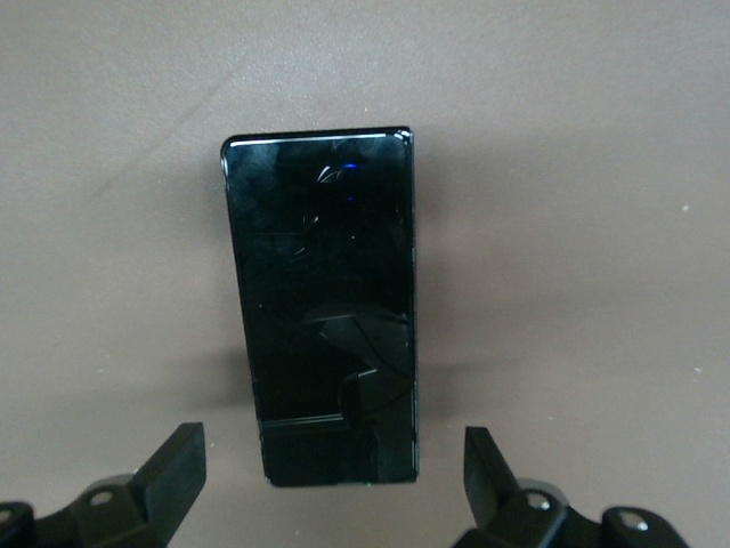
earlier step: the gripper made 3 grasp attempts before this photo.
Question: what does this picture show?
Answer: a shiny black smartphone lies on a plain greyish-beige surface, with two black gripper fingers poking in at the bottom.

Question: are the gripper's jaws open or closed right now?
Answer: the jaws are open, with a wide gap between them.

Question: Kindly provide the distance between the phone at pixel (x=322, y=297) and the point at (x=24, y=29). I need it in centimetres. Round it.
Answer: 14 centimetres.

Question: between the point at (x=415, y=510) and the phone at pixel (x=322, y=297) which is further from camera
Answer: The point at (x=415, y=510).

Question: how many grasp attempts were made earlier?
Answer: 3 attempts

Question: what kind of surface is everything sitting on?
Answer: a plain, greyish-beige flat surface

